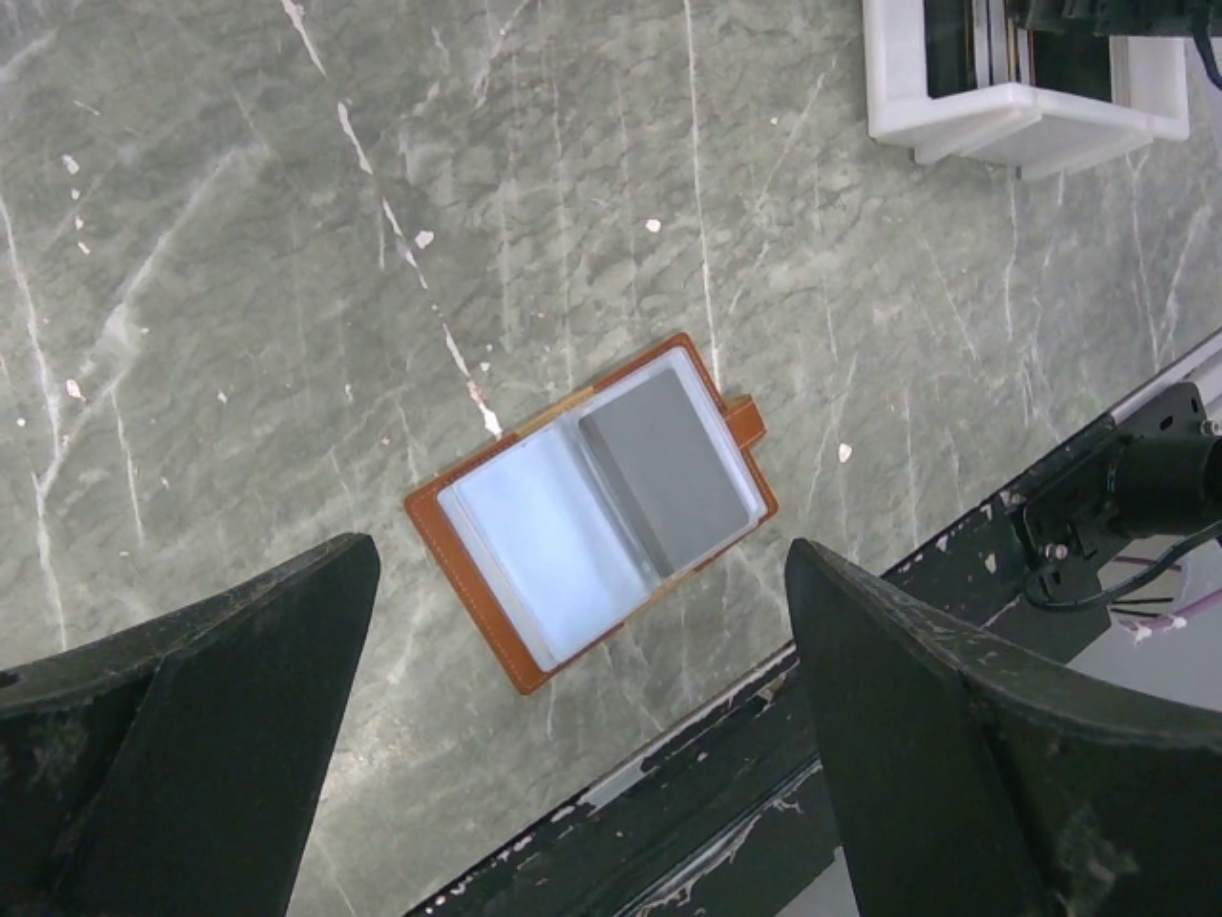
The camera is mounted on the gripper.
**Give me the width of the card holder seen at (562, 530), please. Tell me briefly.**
The real-world width of the card holder seen at (562, 530) is close to 0.100 meters.

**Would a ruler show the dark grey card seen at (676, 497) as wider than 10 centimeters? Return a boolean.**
False

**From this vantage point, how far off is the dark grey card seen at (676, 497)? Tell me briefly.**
The camera sees the dark grey card seen at (676, 497) at a depth of 0.352 meters.

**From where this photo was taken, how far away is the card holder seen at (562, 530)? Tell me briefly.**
The distance from the camera to the card holder seen at (562, 530) is 0.333 meters.

